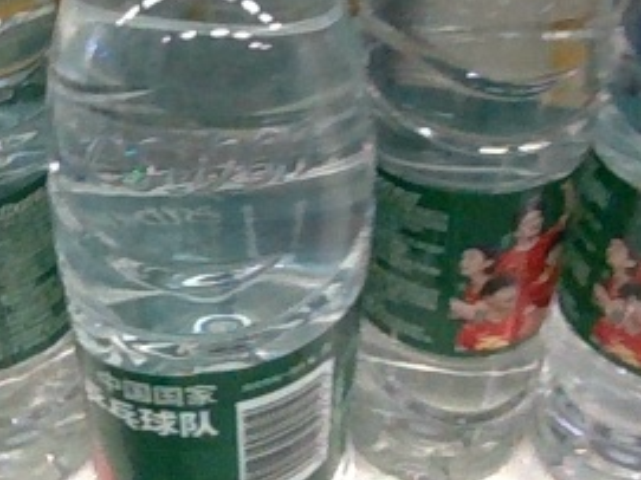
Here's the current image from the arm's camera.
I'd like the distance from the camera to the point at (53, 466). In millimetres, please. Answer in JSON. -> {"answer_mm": 286}
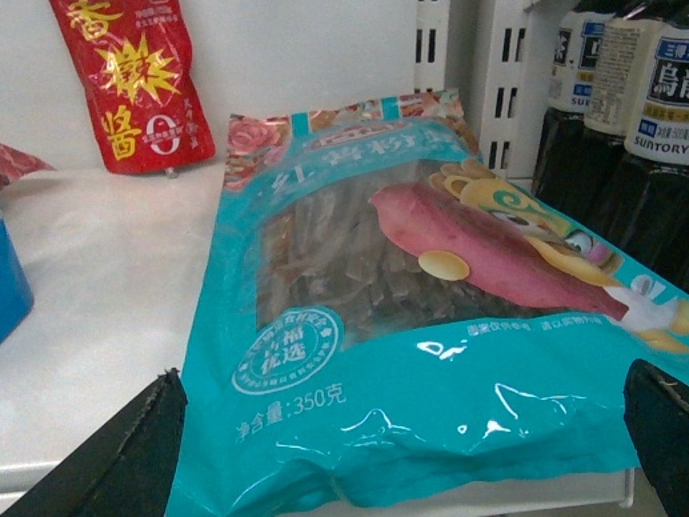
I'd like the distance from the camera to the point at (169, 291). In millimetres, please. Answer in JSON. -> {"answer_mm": 290}
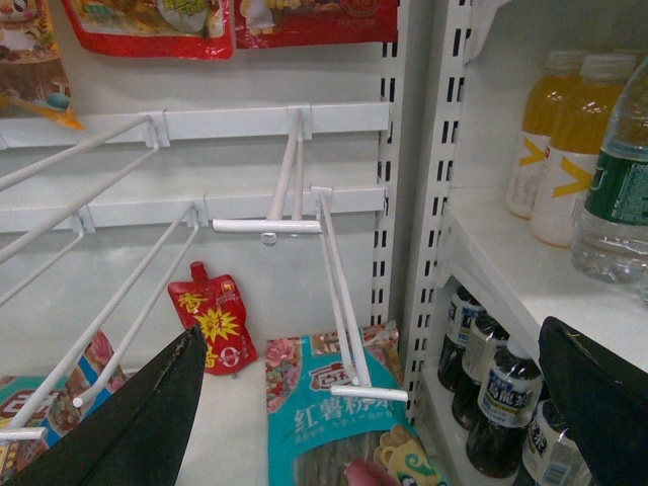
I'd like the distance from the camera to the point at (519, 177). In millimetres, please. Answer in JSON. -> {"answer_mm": 480}
